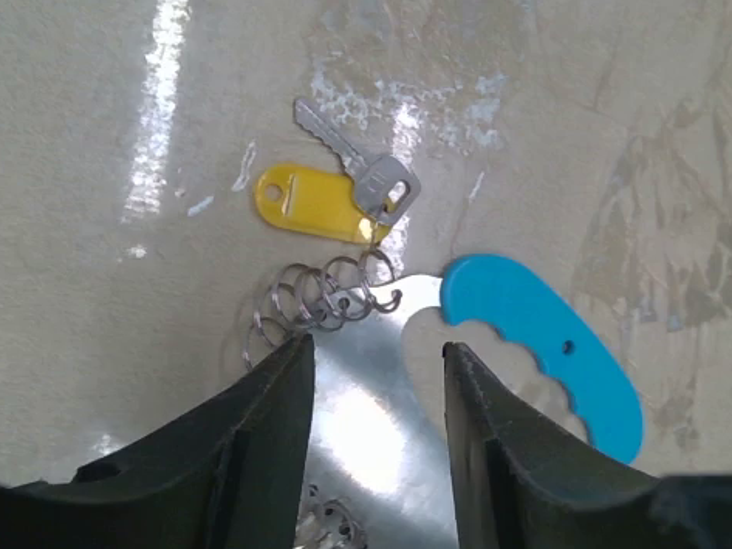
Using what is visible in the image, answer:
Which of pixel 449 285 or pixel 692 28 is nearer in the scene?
pixel 449 285

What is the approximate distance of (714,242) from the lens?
260 millimetres

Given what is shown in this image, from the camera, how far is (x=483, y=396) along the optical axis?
103mm

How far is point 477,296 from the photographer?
22.4 centimetres

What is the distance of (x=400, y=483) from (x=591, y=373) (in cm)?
8.8

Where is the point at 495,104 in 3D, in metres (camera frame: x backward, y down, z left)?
(-0.225, -0.065, -0.050)

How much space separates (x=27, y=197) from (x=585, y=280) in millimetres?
200

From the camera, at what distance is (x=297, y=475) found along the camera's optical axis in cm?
12.6

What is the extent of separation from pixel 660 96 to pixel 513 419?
0.687 ft

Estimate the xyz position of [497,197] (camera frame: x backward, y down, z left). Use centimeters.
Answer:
(-22.8, -3.0, -5.1)

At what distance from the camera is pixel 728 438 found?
0.27 m

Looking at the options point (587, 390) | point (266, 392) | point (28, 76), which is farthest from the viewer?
point (587, 390)

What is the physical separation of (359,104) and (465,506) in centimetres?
14.8

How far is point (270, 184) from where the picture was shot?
0.20 meters

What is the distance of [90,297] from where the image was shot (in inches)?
7.54

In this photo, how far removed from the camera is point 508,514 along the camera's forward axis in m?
0.06

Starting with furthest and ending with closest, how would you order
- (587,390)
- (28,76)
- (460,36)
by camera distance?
(587,390)
(460,36)
(28,76)

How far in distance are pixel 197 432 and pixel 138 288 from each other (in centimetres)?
11.7

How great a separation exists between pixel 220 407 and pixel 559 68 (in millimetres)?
195

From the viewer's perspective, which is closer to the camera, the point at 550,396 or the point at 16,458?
the point at 16,458

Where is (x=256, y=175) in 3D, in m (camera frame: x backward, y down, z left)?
(-0.203, -0.033, 0.036)

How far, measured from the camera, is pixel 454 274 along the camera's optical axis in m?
0.22
